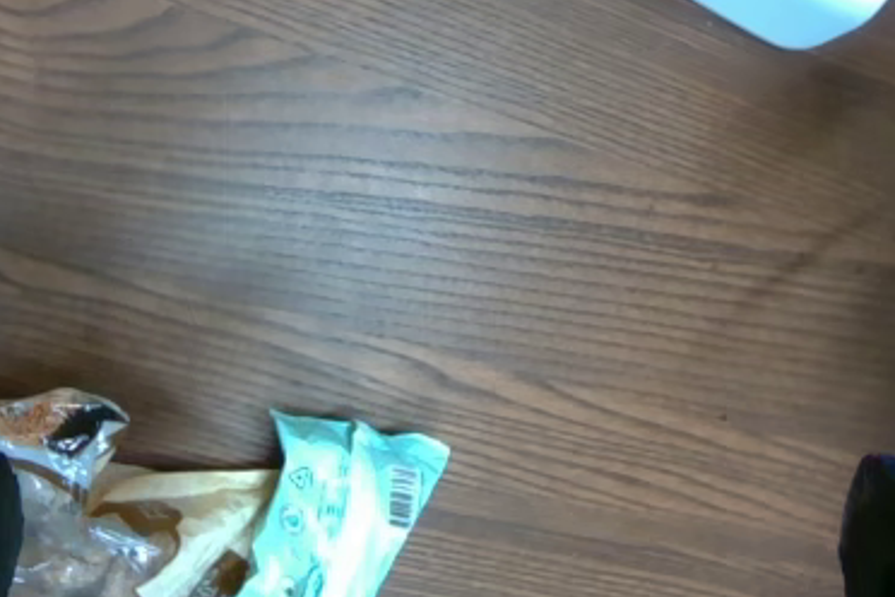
Input: what sideways move puts the gripper in line with the pale green packet, in inches? No need to be exact.
Output: 1 inch to the left
Input: Forward distance along the approach axis, fingertips to the pale green packet, in inches? No need to be exact.
Output: about 7 inches
